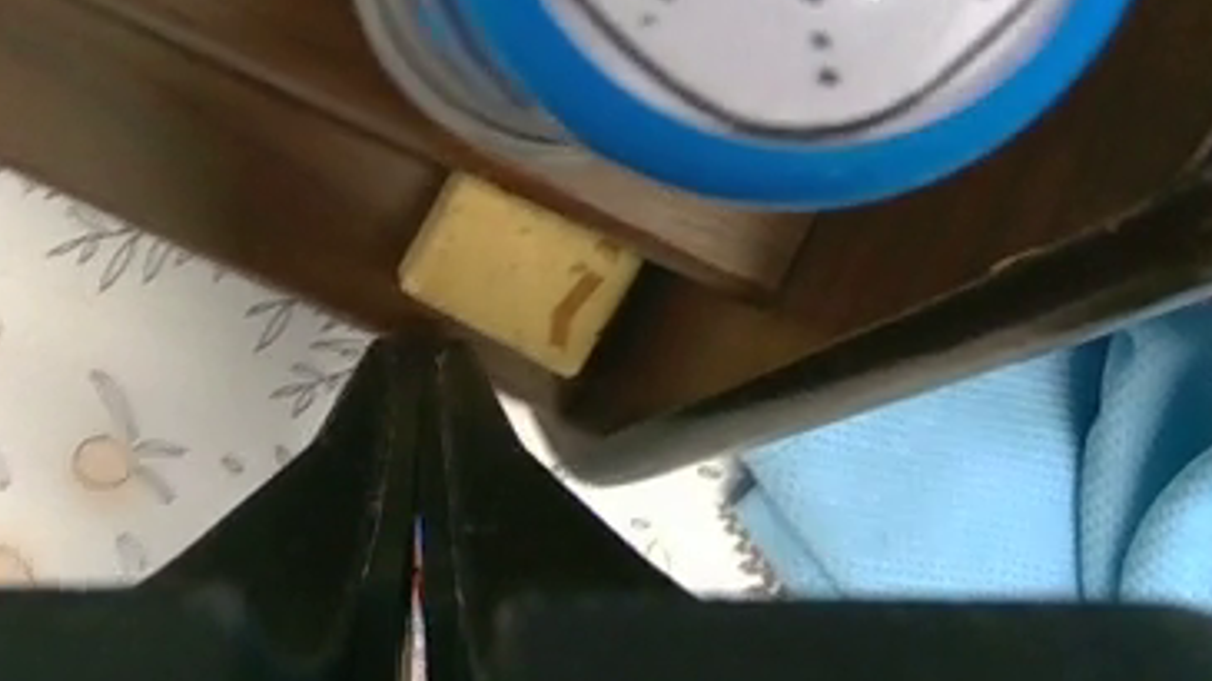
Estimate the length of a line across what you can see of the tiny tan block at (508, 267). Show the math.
Physical size ≈ 2.2 cm
Edge pixels: (422, 222), (605, 318)
Apparent size = √((605 - 422)² + (318 - 222)²) = 207 px
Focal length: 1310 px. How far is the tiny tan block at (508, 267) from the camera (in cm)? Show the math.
Depth = focal length · physical size / apparent size = 1310 · 2.2 / 207 = 13.9 cm
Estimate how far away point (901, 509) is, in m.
0.193
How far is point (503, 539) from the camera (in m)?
0.087
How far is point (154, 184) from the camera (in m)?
0.148
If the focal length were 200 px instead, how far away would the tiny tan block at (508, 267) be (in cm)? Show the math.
Depth = focal length · physical size / apparent size = 200 · 2.2 / 207 = 2.1 cm
